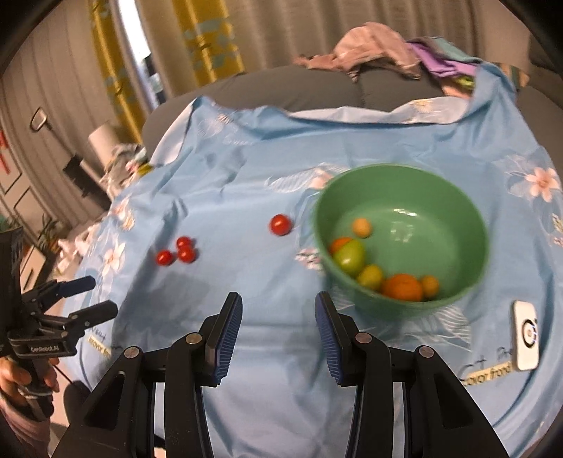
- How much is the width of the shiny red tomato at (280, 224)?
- The real width of the shiny red tomato at (280, 224) is roughly 1.2 in.
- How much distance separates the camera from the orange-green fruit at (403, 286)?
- Looking through the camera, the orange-green fruit at (403, 286) is about 7.3 in away.
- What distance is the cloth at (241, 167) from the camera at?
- The depth of the cloth at (241, 167) is 18.6 in.
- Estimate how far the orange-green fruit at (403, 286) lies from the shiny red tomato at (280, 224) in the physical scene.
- As the crow flies, the shiny red tomato at (280, 224) to the orange-green fruit at (403, 286) is 7.2 in.
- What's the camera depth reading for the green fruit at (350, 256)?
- In this image, the depth of the green fruit at (350, 256) is roughly 8.1 in.
